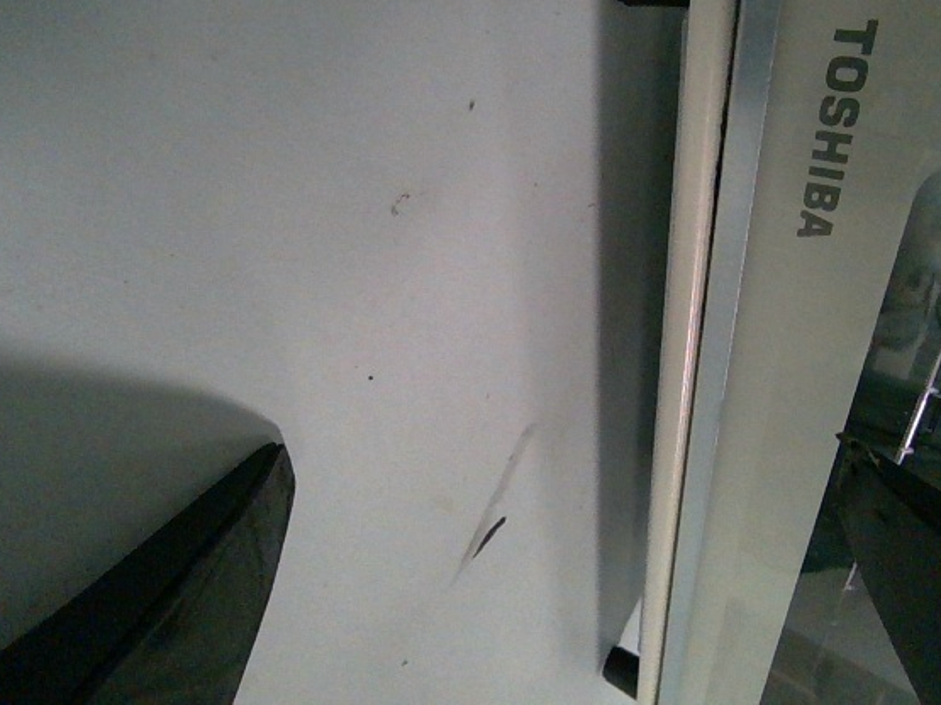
Vertical misalignment, gripper frame, to the oven at (829, 316): how much and which way?
up: 0.3 cm

Along the approach direction, how far must the gripper still advance to reach the oven at (829, 316)?
A. 3.4 cm
B. 5.7 cm
A. 3.4 cm

Relative to the hand, does the oven at (829, 316) fall on the left or right?
A. right
B. left
A. right

